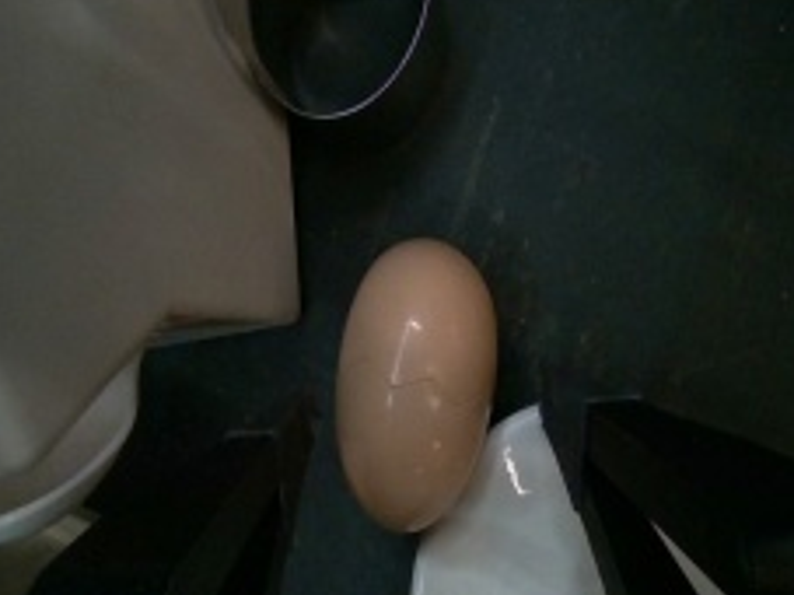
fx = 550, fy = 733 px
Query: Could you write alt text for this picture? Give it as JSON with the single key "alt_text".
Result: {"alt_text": "A brown egg with a thin crack lies on a dark surface between dark gripper fingers, with white objects and a round metallic-rimmed object nearby."}
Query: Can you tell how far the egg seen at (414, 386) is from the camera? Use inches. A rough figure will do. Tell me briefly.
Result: 6 inches from the camera.
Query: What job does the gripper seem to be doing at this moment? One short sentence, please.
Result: It seems to be lining up to pick up a brown egg from a dark surface.
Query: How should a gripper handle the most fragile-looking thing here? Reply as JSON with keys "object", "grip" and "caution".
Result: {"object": "brown egg", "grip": "close slowly and gently around its sides", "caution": "a crack line runs across the shell, so avoid squeezing hard"}
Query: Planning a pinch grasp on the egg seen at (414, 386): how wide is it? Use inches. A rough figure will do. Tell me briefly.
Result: About 2 inches across.
